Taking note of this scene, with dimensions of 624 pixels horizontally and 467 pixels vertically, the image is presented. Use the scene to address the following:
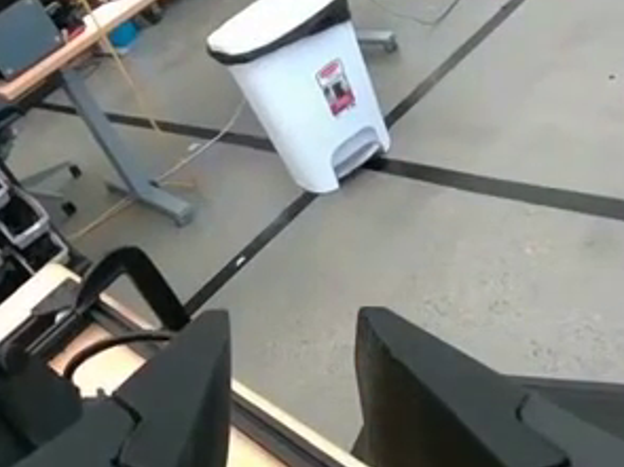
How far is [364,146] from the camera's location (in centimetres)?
228.9

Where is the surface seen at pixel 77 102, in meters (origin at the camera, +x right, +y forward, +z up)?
(-0.864, 2.405, 0.481)

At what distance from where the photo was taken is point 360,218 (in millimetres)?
2112

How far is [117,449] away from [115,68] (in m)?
4.567

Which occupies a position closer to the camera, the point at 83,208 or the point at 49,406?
the point at 49,406

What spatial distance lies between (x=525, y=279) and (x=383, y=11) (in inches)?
76.24

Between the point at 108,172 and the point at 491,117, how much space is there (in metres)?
1.727

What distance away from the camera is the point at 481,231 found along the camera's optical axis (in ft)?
6.167

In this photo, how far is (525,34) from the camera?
258.4 centimetres

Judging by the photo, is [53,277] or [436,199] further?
[436,199]

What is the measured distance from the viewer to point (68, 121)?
3918mm

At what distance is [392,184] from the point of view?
218.7 centimetres

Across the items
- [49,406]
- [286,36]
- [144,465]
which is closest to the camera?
[144,465]

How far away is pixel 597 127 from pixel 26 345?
1.776 meters

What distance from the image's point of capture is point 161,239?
8.025 ft

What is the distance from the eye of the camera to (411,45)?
287.1 cm

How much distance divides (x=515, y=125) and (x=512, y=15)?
2.539ft

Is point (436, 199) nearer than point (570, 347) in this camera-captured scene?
No

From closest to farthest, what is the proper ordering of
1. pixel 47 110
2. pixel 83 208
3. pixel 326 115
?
1. pixel 326 115
2. pixel 83 208
3. pixel 47 110

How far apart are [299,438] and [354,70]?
5.870ft

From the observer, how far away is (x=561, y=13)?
260.4cm

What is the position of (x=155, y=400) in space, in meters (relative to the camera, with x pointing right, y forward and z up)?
(-0.017, 0.071, -0.018)

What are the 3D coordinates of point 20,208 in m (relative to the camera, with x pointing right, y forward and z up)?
(-0.986, 2.194, 0.085)
